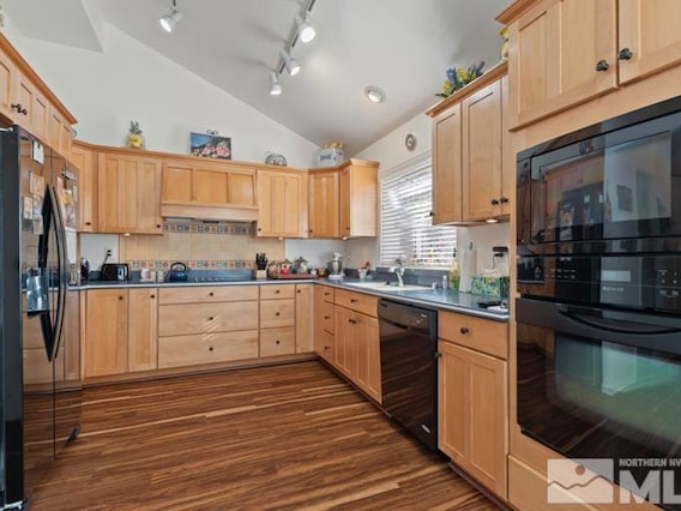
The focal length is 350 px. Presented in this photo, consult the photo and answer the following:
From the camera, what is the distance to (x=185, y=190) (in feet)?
12.7

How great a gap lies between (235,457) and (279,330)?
1854 millimetres

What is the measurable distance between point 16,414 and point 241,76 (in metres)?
3.49

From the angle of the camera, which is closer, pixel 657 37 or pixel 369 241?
pixel 657 37

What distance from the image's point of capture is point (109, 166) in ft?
11.9

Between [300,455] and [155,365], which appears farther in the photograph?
[155,365]

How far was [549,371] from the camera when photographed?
1373 mm

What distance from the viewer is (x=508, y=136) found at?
170 centimetres

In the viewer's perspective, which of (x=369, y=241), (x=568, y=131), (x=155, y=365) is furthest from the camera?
(x=369, y=241)

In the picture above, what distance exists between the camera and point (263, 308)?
3.87 metres

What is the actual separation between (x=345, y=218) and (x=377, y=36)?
1928 mm

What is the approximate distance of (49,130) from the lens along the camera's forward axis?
2.74m

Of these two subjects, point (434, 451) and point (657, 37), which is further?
point (434, 451)

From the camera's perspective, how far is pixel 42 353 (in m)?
1.81

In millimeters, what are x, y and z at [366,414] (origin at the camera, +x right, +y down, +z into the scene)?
(196, 1192, 2650)

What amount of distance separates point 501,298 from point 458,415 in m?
0.76

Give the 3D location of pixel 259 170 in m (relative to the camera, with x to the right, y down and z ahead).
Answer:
(-0.94, -0.99, 4.17)

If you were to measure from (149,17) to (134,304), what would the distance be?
2770 mm

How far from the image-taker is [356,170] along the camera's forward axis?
158 inches

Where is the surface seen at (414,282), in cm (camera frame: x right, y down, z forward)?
(71, 26, 337)

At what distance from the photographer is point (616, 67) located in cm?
116

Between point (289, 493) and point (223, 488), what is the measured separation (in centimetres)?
35

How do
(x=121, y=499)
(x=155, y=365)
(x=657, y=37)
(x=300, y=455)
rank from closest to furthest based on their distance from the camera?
(x=657, y=37), (x=121, y=499), (x=300, y=455), (x=155, y=365)
